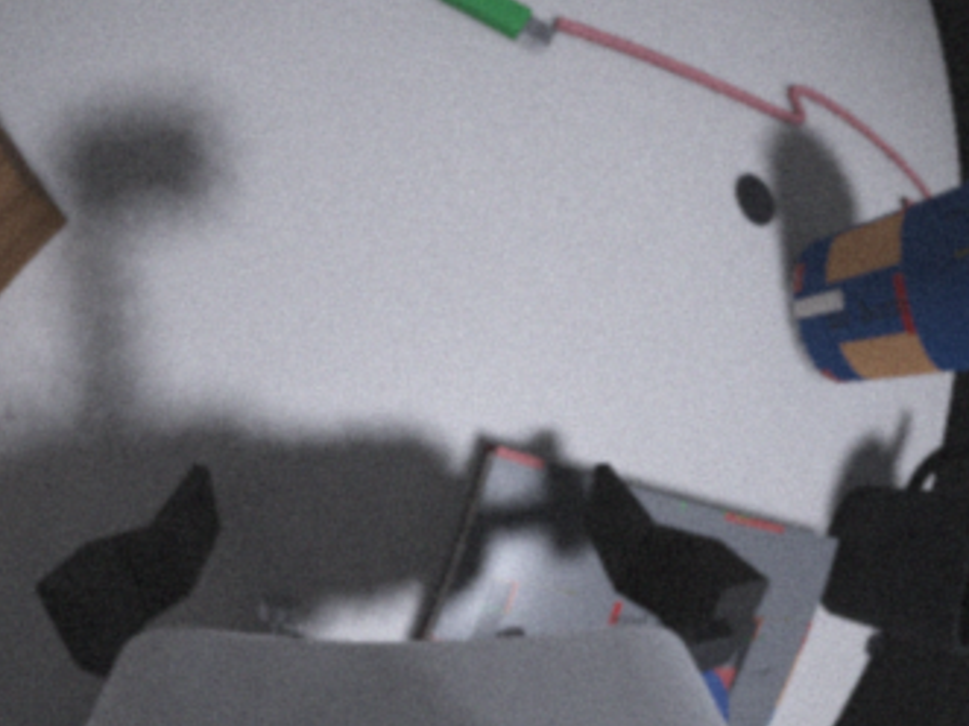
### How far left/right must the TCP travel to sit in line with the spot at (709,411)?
11.3 centimetres to the right

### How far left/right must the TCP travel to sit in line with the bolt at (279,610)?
3.4 centimetres to the left

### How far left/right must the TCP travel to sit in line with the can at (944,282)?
17.3 centimetres to the right

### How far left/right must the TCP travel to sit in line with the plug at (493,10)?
3.5 centimetres to the right

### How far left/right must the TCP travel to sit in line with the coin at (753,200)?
14.9 centimetres to the right

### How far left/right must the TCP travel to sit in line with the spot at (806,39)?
24.4 centimetres to the right

